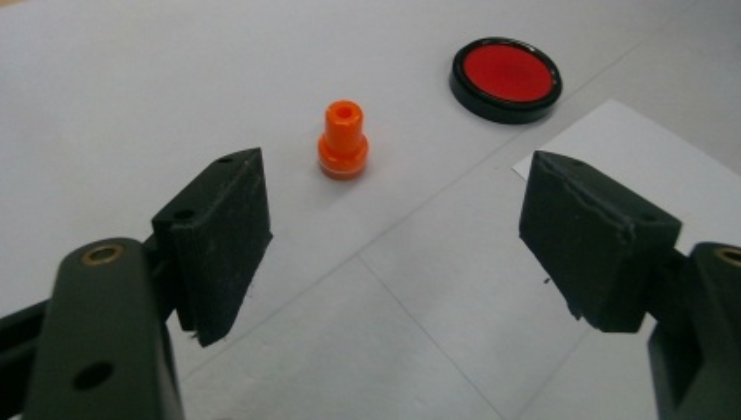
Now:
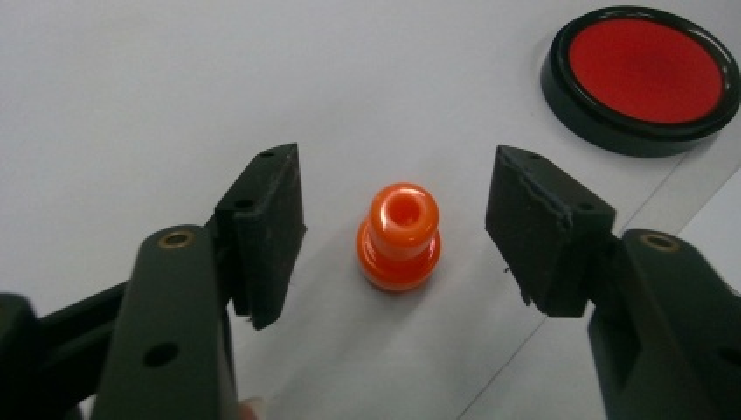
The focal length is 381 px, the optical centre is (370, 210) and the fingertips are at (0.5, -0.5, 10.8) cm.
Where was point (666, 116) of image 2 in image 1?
[524, 97]
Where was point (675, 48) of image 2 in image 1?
[525, 61]
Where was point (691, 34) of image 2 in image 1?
[532, 53]
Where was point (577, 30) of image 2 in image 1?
[465, 51]
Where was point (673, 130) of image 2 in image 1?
[528, 104]
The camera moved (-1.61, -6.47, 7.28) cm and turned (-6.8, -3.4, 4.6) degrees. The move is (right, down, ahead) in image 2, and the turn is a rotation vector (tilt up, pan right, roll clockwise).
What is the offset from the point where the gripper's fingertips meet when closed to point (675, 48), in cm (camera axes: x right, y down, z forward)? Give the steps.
In image 1: (525, 61)
Lens distortion: small
With the camera's turn undone = (525, 61) rotated by (6.8, 3.4, -4.6) degrees = (547, -13)
Disparity in x = 547 - 675 = -128 px
Pixels from centre = 547 - 370 = 177 px
Depth = (focal length * move right - pixels from centre * move ahead) / disparity = (381 * (-1.61) - 177 * 7.28) / (-128) = (-613.41 - 1288.56) / (-128) = -1901.97 / (-128) = 14.9 cm
Right of the camera: about 12.1 cm
Down from the camera: about -6.4 cm
From the fingertips = (right, down, depth) - fingertips = (12.1, -6.4, 14.9) - (0.5, -0.5, 10.8) = (11.6, -5.9, 4.1) cm
Between the fingers? no
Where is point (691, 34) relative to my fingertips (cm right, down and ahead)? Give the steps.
In image 1: (532, 53)
Lens distortion: small
With the camera's turn undone = (532, 53) rotated by (6.8, 3.4, -4.6) degrees = (554, -23)
Disparity in x = 554 - 691 = -137 px
Pixels from centre = 554 - 370 = 184 px
Depth = (focal length * move right - pixels from centre * move ahead) / disparity = (381 * (-1.61) - 184 * 7.28) / (-137) = (-613.41 - 1339.52) / (-137) = -1952.93 / (-137) = 14.3 cm
Right of the camera = (x - centre x) * depth / focal length = (691 - 370) * 14.3 / 381 = 12.0 cm
Down from the camera = (y - centre y) * depth / focal length = (34 - 210) * 14.3 / 381 = -6.6 cm
From the fingertips = (right, down, depth) - fingertips = (12.0, -6.6, 14.3) - (0.5, -0.5, 10.8) = (11.5, -6.1, 3.5) cm
Between the fingers? no
